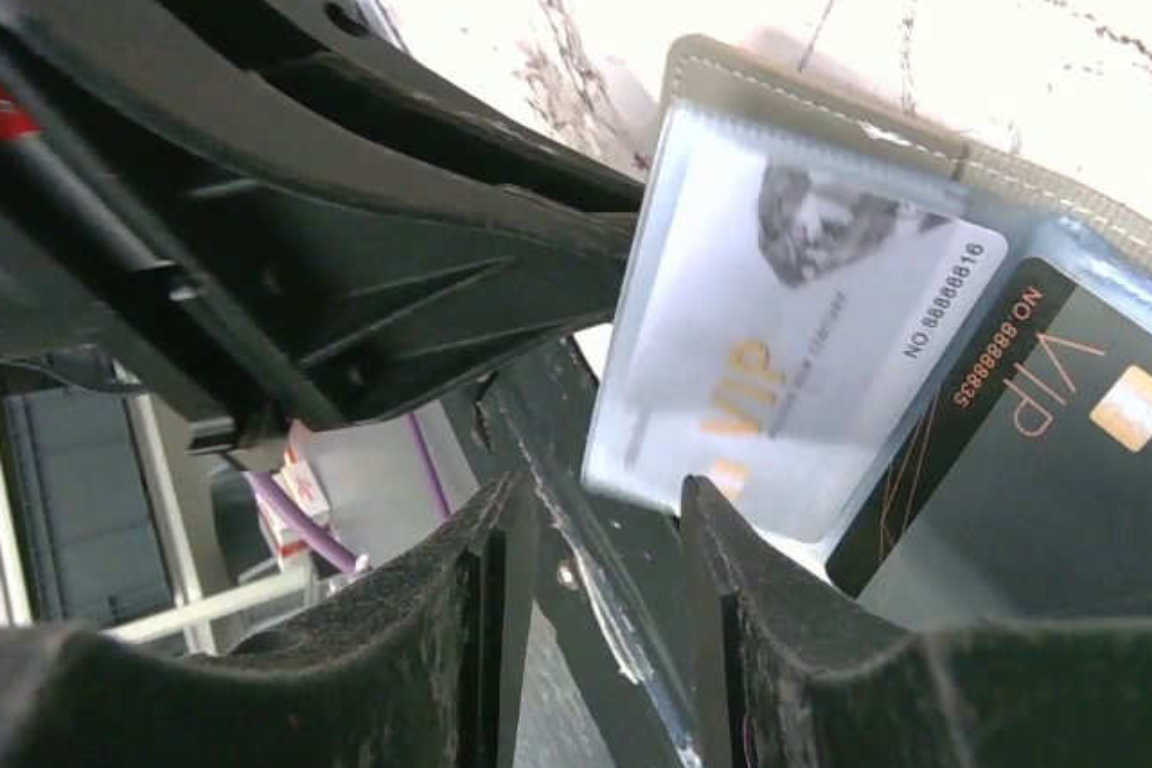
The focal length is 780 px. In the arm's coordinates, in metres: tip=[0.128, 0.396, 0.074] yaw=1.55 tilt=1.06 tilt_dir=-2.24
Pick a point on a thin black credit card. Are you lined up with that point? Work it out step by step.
Thin black credit card: pixel (1097, 491)
Spot straight below the gripper: (720, 453)
Error right in the picture ≈ 0.067 m
Error up in the picture ≈ 0.011 m (measured in the arm's xy plane; from this camera angle, the point appears below the landing spot)
Picture right, in the arm's axes = (cos(yaw), sin(yaw)) = (cos(1.55), sin(1.55)) = (0.021, 1.000)
Picture up, in the arm's axes = (-sin(yaw), cos(yaw)) = (-1.000, 0.021)
Move = error right × picture right + error up × picture up = 0.067 × (0.021, 1.000) + 0.011 × (-1.000, 0.021) = (-0.010, 0.067) m
Target = tip + move = (0.128, 0.396) + (-0.010, 0.067) = (0.118, 0.463) m
Length of the move = √((-0.010)² + 0.067²) = 0.068 m
Lined up (within 0.02 m)? 0.068 ≥ 0.02, so no
